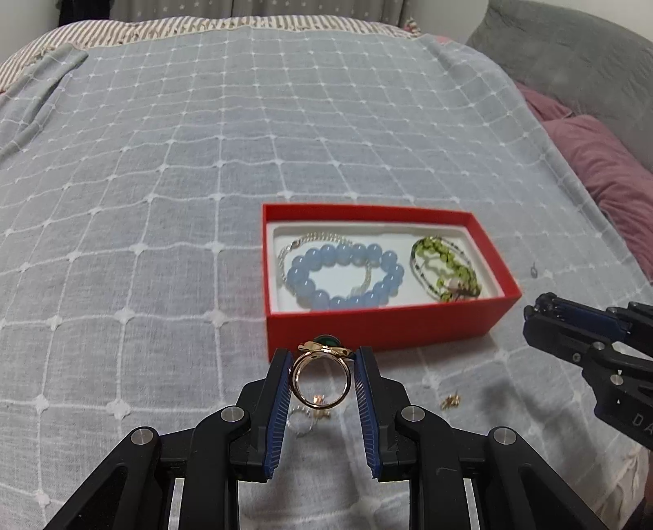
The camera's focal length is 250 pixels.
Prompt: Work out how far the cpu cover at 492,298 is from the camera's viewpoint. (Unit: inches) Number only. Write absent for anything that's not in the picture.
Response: absent

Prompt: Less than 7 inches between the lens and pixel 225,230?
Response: nope

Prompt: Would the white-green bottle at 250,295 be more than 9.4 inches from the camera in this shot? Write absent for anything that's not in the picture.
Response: absent

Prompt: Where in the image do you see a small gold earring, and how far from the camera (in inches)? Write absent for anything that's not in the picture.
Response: 449,402, 7.1 inches

